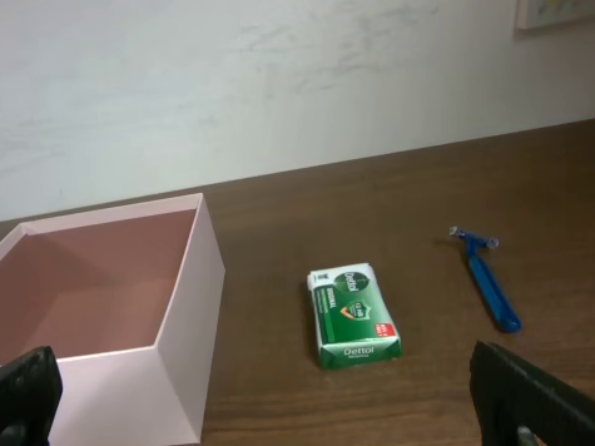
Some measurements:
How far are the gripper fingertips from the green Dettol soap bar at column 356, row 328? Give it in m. 0.21
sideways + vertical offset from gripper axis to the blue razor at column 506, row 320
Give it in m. 0.18 right / 0.12 down
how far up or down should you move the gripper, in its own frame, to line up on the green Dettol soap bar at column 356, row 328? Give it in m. 0.12 down
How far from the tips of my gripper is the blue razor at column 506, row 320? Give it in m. 0.27
